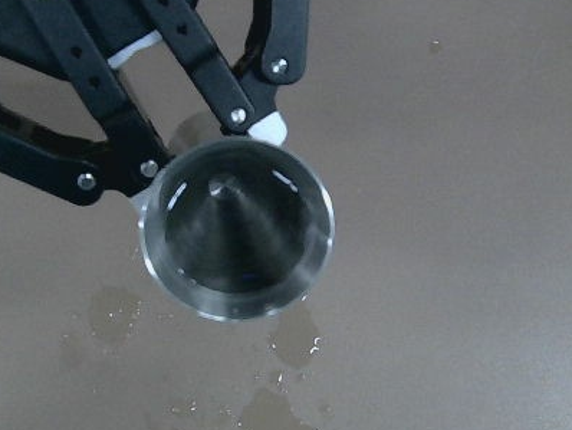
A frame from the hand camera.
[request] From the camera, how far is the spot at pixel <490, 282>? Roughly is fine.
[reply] 38 cm
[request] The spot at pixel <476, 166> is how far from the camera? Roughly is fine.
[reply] 39 cm
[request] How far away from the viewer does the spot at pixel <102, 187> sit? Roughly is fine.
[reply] 20 cm
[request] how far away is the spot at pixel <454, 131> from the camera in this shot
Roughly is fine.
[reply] 39 cm
